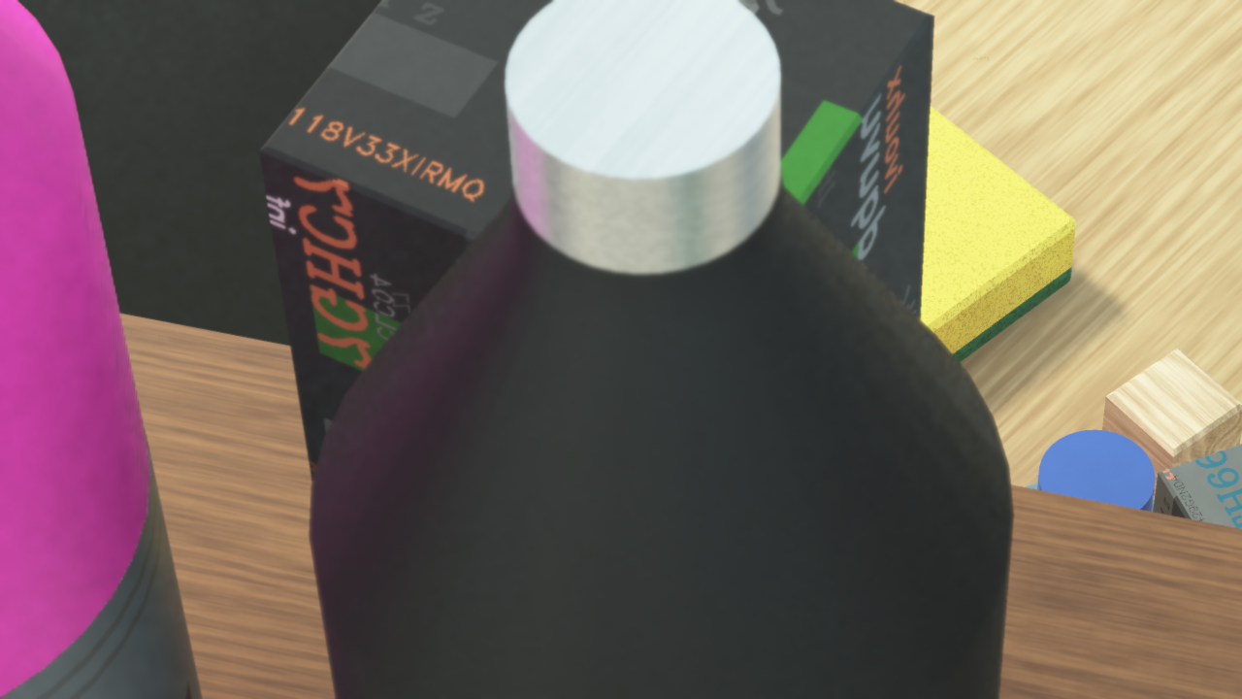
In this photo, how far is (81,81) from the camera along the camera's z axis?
4.688ft

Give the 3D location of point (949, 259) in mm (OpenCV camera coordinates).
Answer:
(101, -28, 1190)

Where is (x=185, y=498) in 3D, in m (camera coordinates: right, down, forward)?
(-0.087, 0.030, 0.774)

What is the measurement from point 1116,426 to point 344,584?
2.343 feet

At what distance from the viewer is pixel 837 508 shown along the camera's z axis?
44.7 centimetres

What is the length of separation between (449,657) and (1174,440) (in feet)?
2.332

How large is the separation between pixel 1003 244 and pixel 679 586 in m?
0.760

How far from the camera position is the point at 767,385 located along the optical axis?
0.437m

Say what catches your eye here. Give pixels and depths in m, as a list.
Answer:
- cube (1174, 413): 1.149 m

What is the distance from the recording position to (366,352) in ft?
1.938

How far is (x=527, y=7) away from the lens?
58.0 centimetres

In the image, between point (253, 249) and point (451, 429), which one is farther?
point (253, 249)

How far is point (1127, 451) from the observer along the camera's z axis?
1.001 meters

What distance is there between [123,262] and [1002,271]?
0.452 m

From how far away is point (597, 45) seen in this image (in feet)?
1.390

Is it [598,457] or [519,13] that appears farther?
[519,13]

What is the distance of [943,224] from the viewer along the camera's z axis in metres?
1.199
